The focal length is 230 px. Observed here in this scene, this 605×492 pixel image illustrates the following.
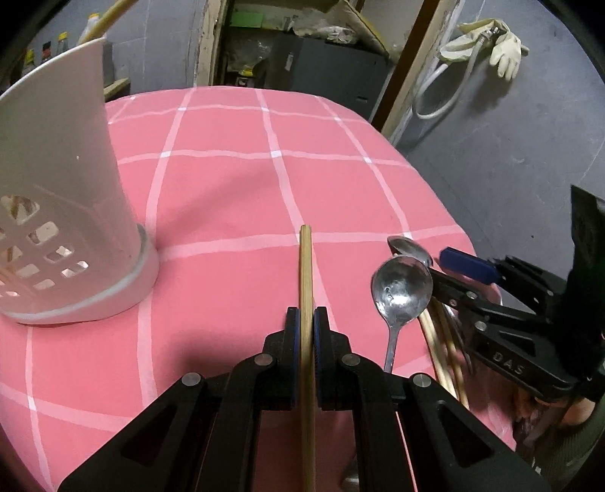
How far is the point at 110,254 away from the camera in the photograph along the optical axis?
0.262 ft

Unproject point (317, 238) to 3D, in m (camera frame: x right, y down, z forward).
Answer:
(0.010, -0.012, 0.166)

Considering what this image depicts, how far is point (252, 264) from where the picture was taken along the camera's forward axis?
143 millimetres

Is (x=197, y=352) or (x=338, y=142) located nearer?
(x=197, y=352)

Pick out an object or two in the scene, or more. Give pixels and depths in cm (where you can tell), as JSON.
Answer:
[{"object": "glove", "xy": [503, 49]}, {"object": "white perforated utensil holder", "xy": [56, 211]}, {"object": "dark cabinet", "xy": [321, 68], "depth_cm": 80.5}, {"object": "pink checked tablecloth", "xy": [226, 197], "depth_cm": 16.6}]

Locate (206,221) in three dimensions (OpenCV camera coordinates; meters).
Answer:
(-0.067, -0.024, 0.150)

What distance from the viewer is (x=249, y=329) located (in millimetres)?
120

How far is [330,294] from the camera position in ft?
0.472

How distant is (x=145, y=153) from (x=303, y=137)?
17.0 cm

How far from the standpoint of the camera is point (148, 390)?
3.33 inches

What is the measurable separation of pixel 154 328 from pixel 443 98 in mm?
1009

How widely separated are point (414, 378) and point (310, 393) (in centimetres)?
5.9

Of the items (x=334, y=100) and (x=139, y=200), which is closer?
(x=139, y=200)

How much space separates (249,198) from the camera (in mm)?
171

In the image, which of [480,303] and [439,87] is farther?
[439,87]

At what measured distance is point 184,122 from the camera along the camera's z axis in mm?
204

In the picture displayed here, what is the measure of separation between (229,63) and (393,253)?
192.5 cm

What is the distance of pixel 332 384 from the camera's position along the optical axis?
0.072 metres
